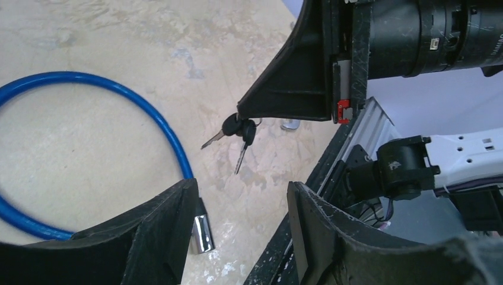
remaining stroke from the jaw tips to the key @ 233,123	9.6 cm.
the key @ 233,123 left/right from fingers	1.3 cm left.
